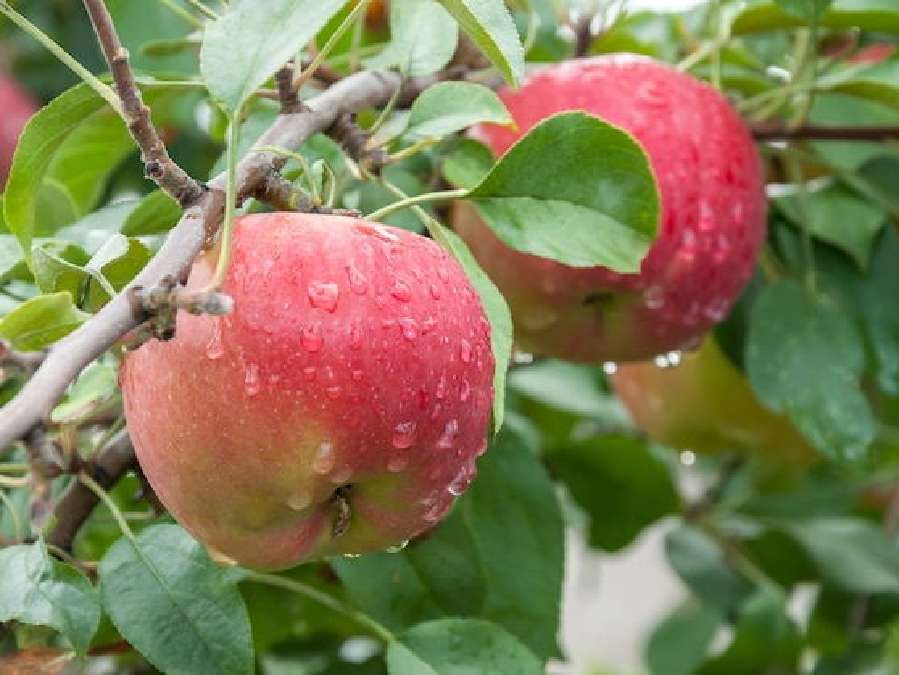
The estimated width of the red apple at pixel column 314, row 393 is 3.0 inches.
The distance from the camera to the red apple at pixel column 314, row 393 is 17.1 inches.
